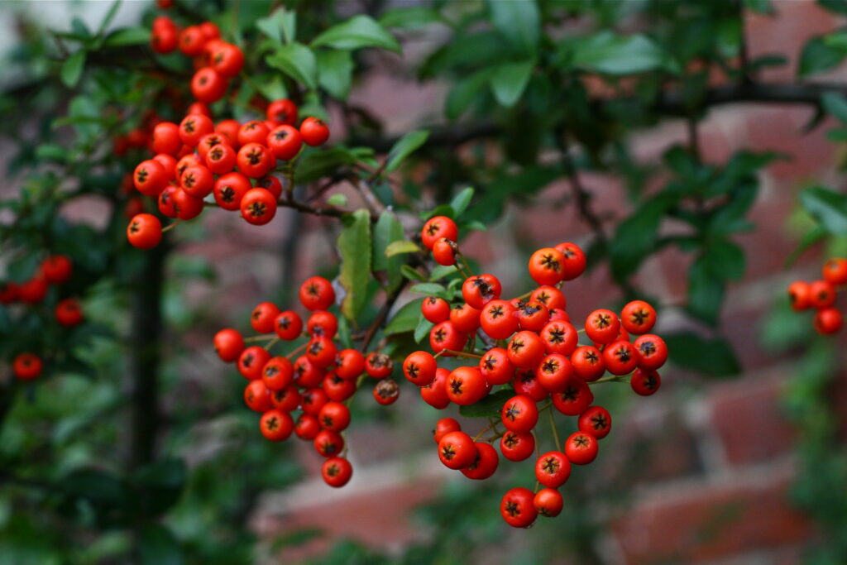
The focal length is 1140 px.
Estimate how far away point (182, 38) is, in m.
0.429
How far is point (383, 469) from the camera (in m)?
0.933
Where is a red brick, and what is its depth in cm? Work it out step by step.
Location: (751, 420)
Edge pixels: (739, 380), (763, 460)
Apparent size = sqrt((763 - 739)^2 + (460 - 380)^2) = 84 px
Real size ≈ 6.3 cm
Distance = focal length * real size / apparent size = 1140 * 6.3 / 84 = 85.5 cm
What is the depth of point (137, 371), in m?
0.611
